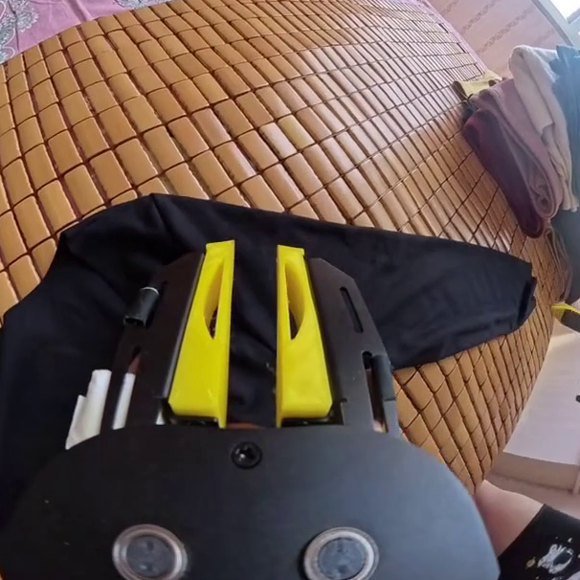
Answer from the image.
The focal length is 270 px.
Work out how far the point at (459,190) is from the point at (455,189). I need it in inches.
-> 0.7 in.
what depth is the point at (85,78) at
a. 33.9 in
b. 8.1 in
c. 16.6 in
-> b.
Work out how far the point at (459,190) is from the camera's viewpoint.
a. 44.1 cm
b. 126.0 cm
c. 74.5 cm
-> a.
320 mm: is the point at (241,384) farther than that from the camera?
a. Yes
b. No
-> b.
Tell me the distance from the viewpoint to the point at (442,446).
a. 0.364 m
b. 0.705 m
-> a.
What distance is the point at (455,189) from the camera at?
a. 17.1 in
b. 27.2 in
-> a.
